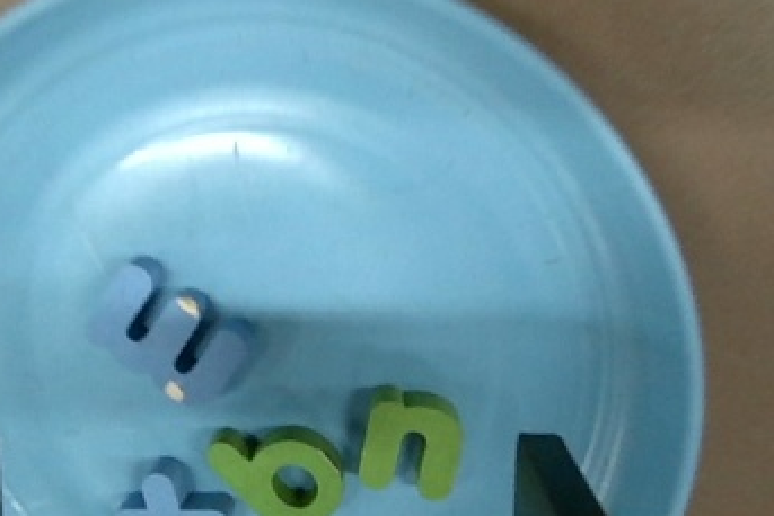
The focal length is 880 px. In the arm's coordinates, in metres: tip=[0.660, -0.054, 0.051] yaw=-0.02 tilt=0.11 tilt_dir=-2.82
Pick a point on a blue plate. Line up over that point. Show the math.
Blue plate: pixel (341, 154)
Spot straight below the gripper: (292, 373)
Gap right in the image ≈ 0.014 m
Gap up in the image ≈ 0.055 m
Image right, in the arm's axes = (cos(yaw), sin(yaw)) = (cos(-0.02), sin(-0.02)) = (1.000, -0.020)
Image up, in the arm's axes = (-sin(yaw), cos(yaw)) = (0.020, 1.000)
Move = gap right × image right + gap up × image up = 0.014 × (1.000, -0.020) + 0.055 × (0.020, 1.000) = (0.015, 0.055) m
Goal = tip + move = (0.660, -0.054) + (0.015, 0.055) = (0.675, 0.001) m
Length of the move = √(0.015² + 0.055²) = 0.057 m
Already lined up (within 0.02 m)? 0.057 ≥ 0.02, so no
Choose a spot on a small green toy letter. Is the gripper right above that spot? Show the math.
Small green toy letter: pixel (247, 463)
Spot straight below the gripper: (292, 373)
Gap right in the image ≈ -0.011 m
Gap up in the image ≈ -0.020 m
Image right, in the arm's axes = (cos(yaw), sin(yaw)) = (cos(-0.02), sin(-0.02)) = (1.000, -0.020)
Image up, in the arm's axes = (-sin(yaw), cos(yaw)) = (0.020, 1.000)
Move = gap right × image right + gap up × image up = -0.011 × (1.000, -0.020) + (-0.020) × (0.020, 1.000) = (-0.011, -0.020) m
Goal = tip + move = (0.660, -0.054) + (-0.011, -0.020) = (0.649, -0.074) m
Length of the move = √((-0.011)² + (-0.020)²) = 0.023 m
Lined up (within 0.02 m)? 0.023 ≥ 0.02, so no
